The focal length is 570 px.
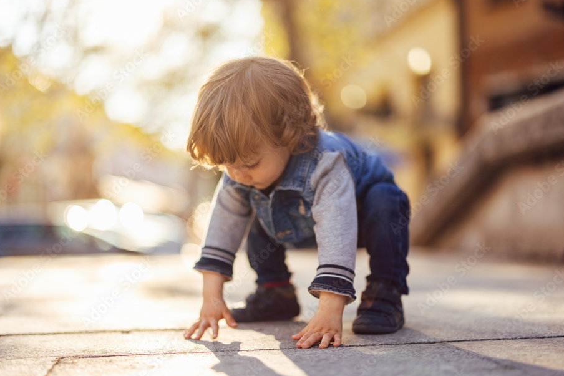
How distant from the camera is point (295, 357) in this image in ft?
5.10

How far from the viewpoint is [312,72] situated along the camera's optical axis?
11.2 meters

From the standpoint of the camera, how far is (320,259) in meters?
1.89

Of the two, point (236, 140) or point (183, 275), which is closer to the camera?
point (236, 140)

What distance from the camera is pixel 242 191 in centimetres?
224

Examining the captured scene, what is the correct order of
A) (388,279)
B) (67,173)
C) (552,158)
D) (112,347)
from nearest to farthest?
(112,347) < (388,279) < (552,158) < (67,173)

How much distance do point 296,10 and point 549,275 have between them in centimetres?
805

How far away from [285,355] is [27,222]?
918 cm

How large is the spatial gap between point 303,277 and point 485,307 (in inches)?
73.1

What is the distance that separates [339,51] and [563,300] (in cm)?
1159

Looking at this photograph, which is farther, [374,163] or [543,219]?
[543,219]

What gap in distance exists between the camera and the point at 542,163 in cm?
475

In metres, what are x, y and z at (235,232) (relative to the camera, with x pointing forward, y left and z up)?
(2.27, 0.19, -0.18)

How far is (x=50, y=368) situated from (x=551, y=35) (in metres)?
11.8

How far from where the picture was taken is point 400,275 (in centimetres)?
210

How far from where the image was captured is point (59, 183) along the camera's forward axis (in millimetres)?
29809

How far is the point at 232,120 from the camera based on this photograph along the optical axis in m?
1.90

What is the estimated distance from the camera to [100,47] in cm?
863

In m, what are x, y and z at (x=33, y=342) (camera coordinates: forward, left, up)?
(1.84, 0.81, -0.50)

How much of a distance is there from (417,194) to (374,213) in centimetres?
1631

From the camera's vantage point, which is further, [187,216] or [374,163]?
[187,216]

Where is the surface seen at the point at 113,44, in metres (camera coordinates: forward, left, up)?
(9.43, 2.81, 2.38)

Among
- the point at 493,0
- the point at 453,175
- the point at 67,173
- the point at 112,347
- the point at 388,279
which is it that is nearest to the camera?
the point at 112,347
